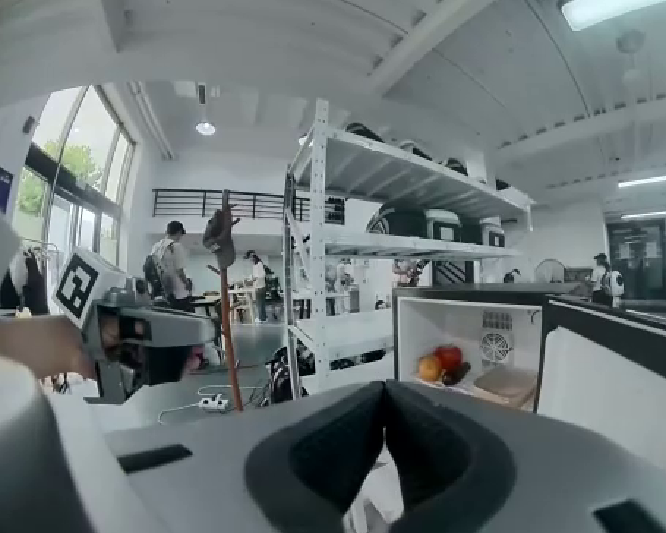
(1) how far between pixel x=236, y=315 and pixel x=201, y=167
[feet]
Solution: 13.6 feet
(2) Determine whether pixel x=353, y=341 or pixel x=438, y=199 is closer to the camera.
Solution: pixel x=353, y=341
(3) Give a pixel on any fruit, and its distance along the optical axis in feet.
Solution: x=432, y=365, 1.7 feet
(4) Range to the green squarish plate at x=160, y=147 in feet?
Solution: green squarish plate not visible
